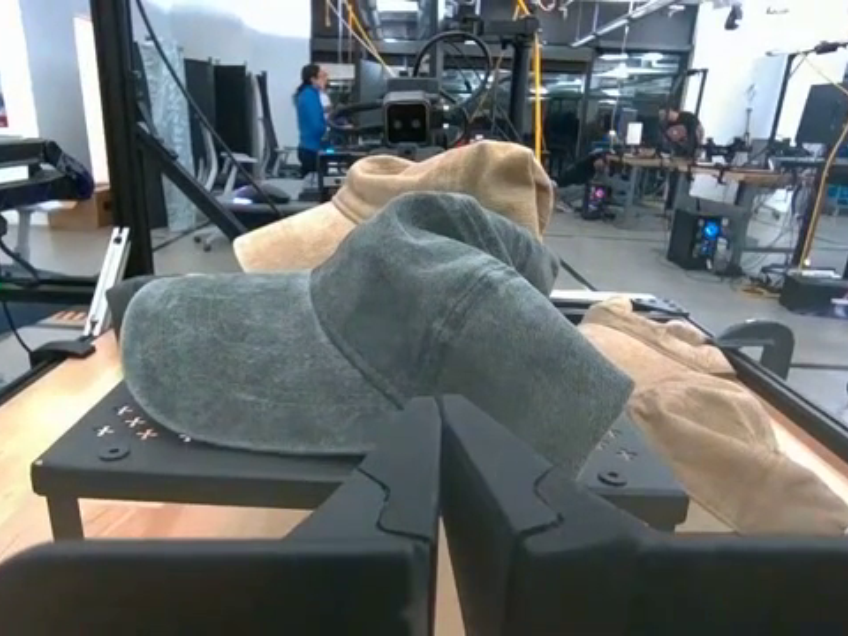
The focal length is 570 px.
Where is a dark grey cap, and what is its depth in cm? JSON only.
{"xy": [278, 359], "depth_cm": 21.3}
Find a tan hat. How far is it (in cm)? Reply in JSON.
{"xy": [490, 170], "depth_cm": 30.7}
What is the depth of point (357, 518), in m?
0.061
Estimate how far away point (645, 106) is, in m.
5.277
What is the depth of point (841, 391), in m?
2.669
